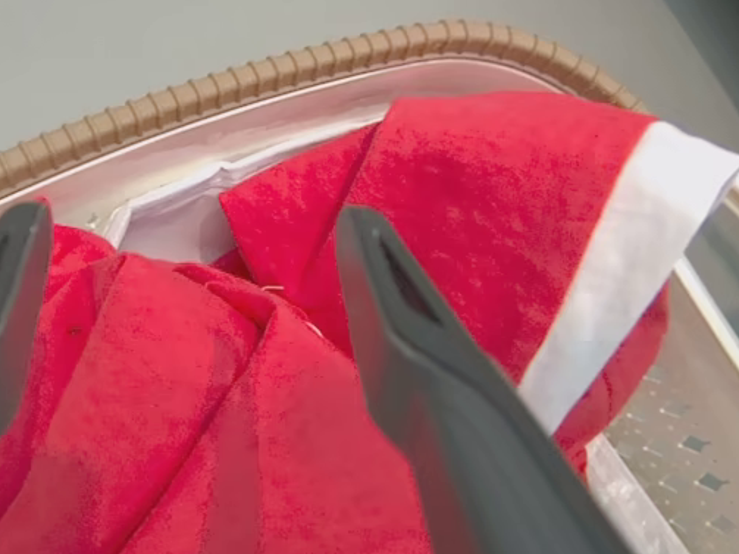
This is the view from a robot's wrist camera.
Please tell me the depth of point (12, 24) as seen from the camera. (Unit: cm) -> 33.3
What's the distance to point (556, 257) from the camera position (cm)? -> 20.2
Depth check: which is nearer the camera, point (337, 165) or point (628, 196)? -> point (628, 196)
point (525, 106) or point (679, 475) nearer to camera -> point (525, 106)
I'd like the distance from the camera to point (598, 194). (Unit: cm) -> 19.4
How far off is point (337, 165) from point (525, 106) (cm)? -> 5.5
Next, the distance between point (679, 475) and point (12, 24). (Unit: cm) -> 35.2
